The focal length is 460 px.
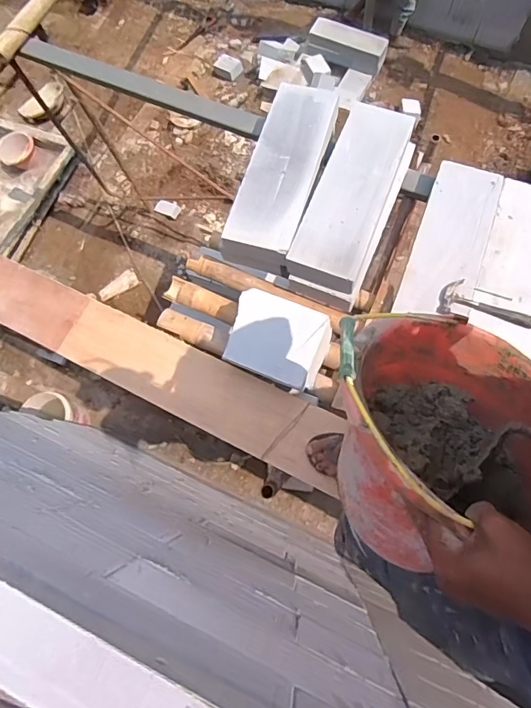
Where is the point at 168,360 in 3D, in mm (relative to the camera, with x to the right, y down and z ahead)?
(-249, 8, 1221)

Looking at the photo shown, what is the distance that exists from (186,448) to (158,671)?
6.781 feet

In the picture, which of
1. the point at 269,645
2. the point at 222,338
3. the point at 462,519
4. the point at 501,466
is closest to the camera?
the point at 462,519

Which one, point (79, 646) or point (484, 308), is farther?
point (484, 308)

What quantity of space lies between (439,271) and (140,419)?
81.69 inches

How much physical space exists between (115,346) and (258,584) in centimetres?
69.0

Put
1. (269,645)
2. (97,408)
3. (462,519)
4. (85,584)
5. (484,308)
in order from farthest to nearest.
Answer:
(97,408) → (484,308) → (269,645) → (85,584) → (462,519)

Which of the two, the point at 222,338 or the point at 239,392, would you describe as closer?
the point at 239,392

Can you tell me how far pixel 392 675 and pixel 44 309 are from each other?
1.192m

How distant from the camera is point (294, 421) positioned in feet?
3.800

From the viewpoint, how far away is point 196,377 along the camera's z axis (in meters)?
1.200

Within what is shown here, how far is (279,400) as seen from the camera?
117.5 centimetres

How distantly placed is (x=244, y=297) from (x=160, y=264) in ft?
6.176

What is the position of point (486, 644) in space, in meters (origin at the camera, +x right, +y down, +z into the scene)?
(0.219, 0.278, 0.495)

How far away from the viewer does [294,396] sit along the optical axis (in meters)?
1.181

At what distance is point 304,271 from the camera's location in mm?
1182

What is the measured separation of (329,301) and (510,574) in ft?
3.280

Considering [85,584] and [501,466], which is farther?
[85,584]

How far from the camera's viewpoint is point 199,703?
65.4 centimetres

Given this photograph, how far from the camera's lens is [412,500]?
0.401 m

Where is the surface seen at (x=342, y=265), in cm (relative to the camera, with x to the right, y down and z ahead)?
(20.0, -23.3, 115.9)

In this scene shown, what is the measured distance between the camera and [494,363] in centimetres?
56.6

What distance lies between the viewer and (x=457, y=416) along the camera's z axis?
577mm
